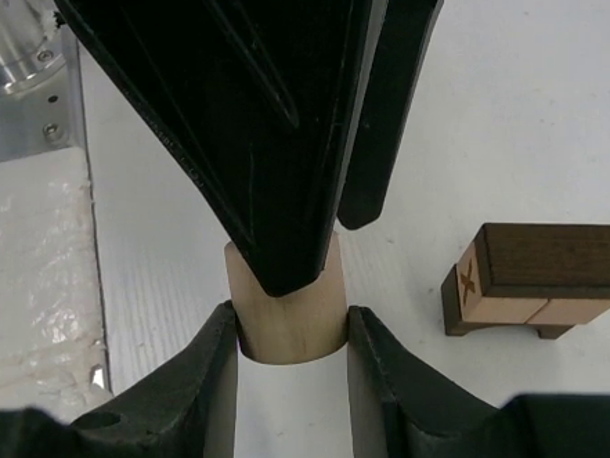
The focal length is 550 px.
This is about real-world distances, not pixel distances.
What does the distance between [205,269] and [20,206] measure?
0.117 m

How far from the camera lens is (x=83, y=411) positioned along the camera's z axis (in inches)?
10.04

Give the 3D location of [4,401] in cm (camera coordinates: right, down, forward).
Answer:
(-14.4, 8.3, 25.7)

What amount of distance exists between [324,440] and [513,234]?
12.9 centimetres

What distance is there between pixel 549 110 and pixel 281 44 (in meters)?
0.309

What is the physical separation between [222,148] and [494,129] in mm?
280

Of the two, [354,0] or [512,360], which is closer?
[354,0]

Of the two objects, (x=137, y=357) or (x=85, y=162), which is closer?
(x=137, y=357)

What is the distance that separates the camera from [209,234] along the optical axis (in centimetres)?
30.8

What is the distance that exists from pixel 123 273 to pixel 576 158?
27.8cm

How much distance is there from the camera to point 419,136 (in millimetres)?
344

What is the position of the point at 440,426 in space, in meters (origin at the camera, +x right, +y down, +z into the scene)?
(0.017, 0.025, 0.067)

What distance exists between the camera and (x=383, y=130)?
159mm

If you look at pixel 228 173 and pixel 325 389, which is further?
pixel 325 389

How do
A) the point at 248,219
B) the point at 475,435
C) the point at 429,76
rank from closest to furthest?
the point at 475,435, the point at 248,219, the point at 429,76

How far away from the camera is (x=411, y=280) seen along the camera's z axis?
29.5 centimetres

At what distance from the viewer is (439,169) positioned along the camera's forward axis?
33.1cm

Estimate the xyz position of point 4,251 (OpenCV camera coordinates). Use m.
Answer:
(-0.166, 0.012, 0.298)

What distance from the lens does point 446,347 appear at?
28.0 cm

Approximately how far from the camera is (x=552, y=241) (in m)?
0.235

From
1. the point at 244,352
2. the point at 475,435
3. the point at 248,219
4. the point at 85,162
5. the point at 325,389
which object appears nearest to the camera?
the point at 475,435

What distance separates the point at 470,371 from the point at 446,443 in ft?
0.807

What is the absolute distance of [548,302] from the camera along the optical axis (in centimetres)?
23.8
